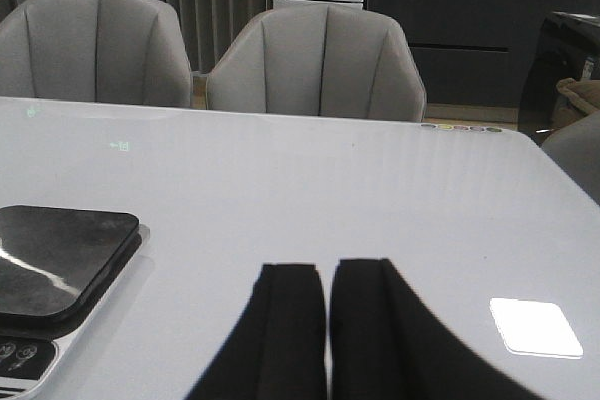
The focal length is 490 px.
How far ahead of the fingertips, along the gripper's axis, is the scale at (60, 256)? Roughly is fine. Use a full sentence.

In the gripper's forward direction, the gap from the tips to the scale at (60, 256) measures 24 cm.

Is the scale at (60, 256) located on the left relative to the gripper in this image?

yep

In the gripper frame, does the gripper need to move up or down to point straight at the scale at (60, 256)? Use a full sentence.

In the gripper's frame, pointing straight at the scale at (60, 256) requires the gripper to move down.

